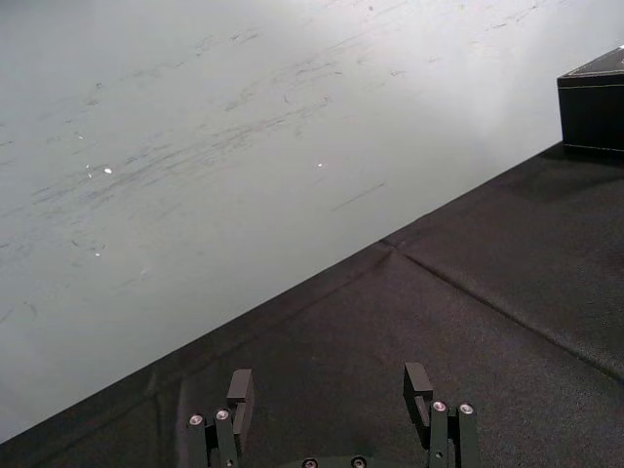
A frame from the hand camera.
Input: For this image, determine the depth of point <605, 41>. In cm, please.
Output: 75 cm.
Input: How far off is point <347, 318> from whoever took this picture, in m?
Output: 0.43 m.
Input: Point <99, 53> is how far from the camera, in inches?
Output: 23 in.
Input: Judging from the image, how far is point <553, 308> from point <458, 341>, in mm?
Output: 76 mm.
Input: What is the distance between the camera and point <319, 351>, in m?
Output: 0.40 m.
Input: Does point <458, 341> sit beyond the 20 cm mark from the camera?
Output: Yes.
